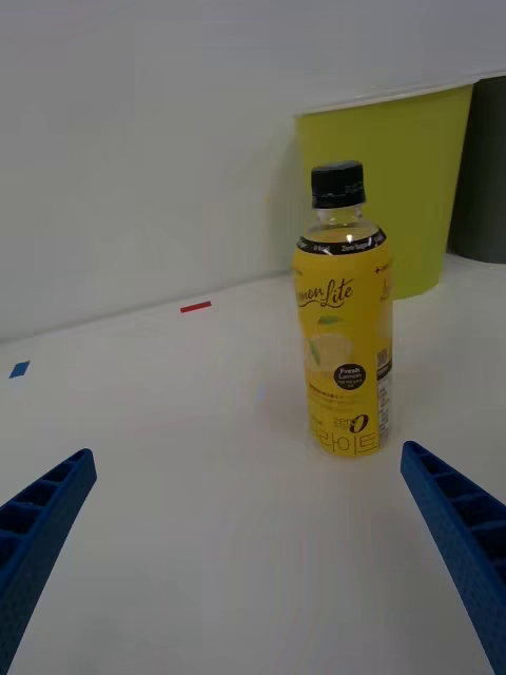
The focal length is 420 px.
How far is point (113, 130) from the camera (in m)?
0.521
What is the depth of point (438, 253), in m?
0.515
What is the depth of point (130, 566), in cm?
26.7
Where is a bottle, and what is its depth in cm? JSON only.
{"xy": [343, 272], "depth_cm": 24.1}
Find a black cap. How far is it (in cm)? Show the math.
Location: (342, 184)
Edges: (312, 187), (363, 182)
Size in pixels = sqrt((363 - 312)^2 + (187 - 182)^2) = 51 px
Real size ≈ 2.9 cm
Depth = focal length * real size / size in pixels = 420 * 2.9 / 51 = 23.9 cm
